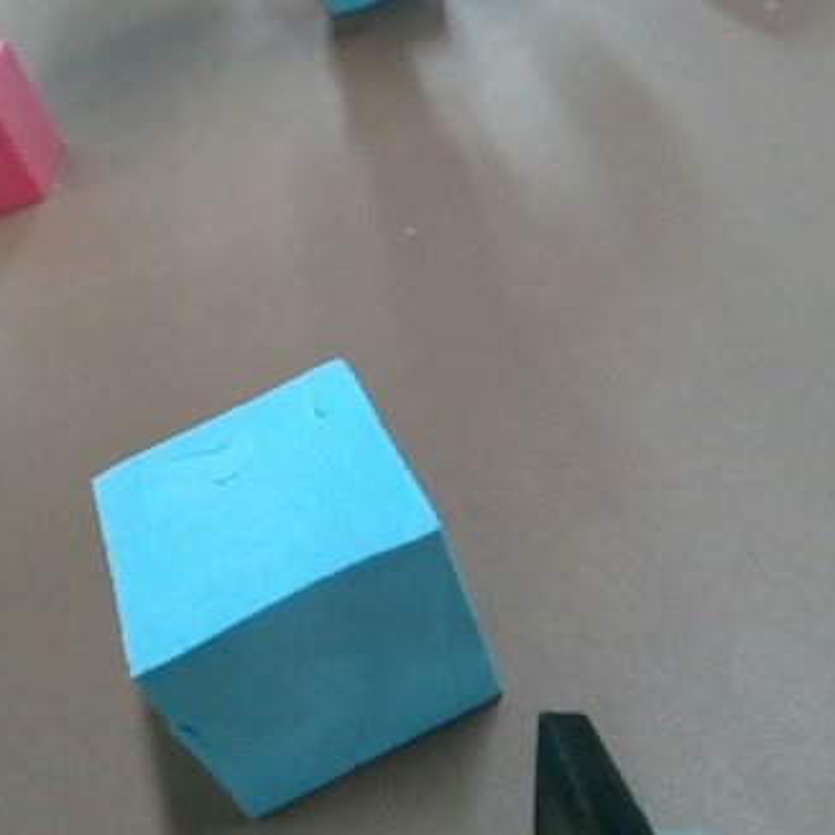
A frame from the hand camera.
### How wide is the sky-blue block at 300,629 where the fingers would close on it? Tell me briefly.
It's about 6 cm across.

